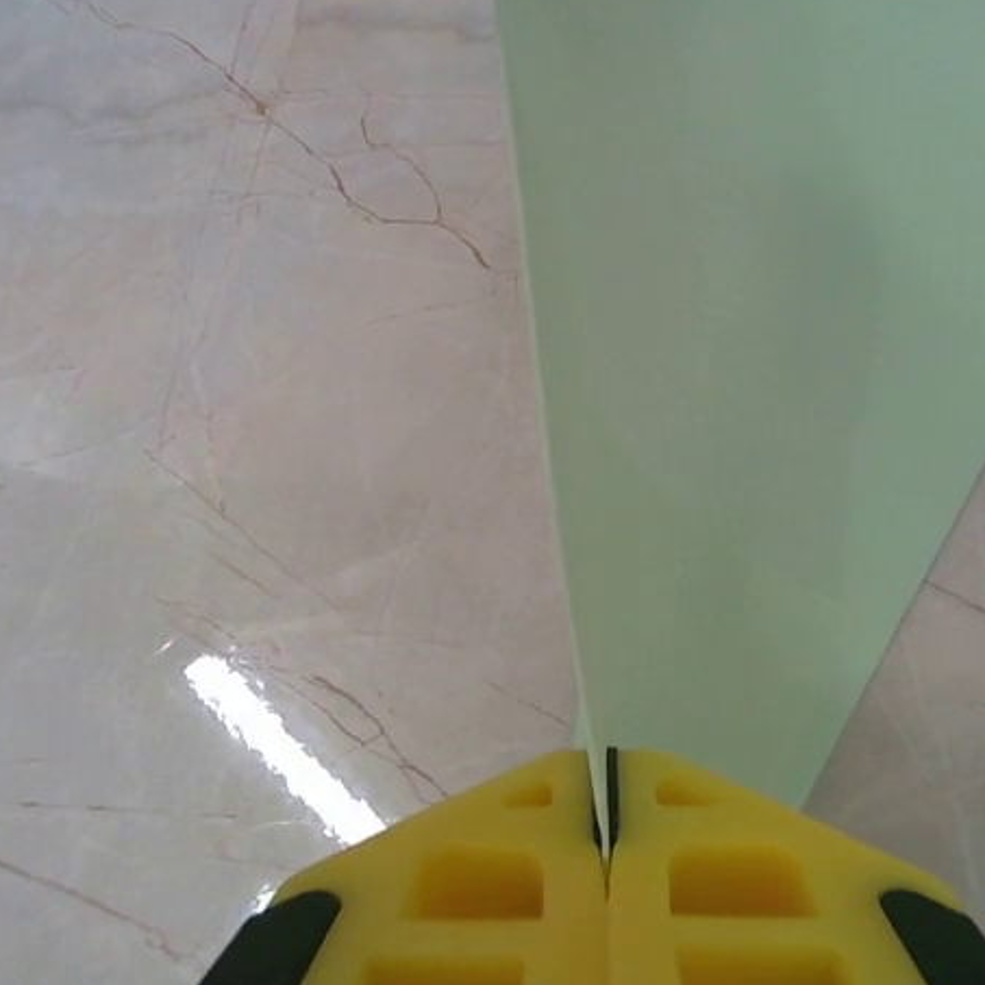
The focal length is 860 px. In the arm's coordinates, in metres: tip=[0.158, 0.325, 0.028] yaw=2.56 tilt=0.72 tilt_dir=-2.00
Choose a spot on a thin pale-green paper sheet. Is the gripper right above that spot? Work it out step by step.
Thin pale-green paper sheet: pixel (825, 181)
Going straight down, the gripper lands at: (627, 782)
Gap right in the picture ≈ 0.031 m
Gap up in the picture ≈ 0.084 m
Picture right, in the arm's axes = (cos(yaw), sin(yaw)) = (cos(2.56), sin(2.56)) = (-0.836, 0.549)
Picture up, in the arm's axes = (-sin(yaw), cos(yaw)) = (-0.549, -0.836)
Move = gap right × picture right + gap up × picture up = 0.031 × (-0.836, 0.549) + 0.084 × (-0.549, -0.836) = (-0.072, -0.053) m
Target = tip + move = (0.158, 0.325) + (-0.072, -0.053) = (0.086, 0.272) m
Distance to move = √((-0.072)² + (-0.053)²) = 0.089 m
Lined up (within 0.02 m)? 0.089 ≥ 0.02, so no
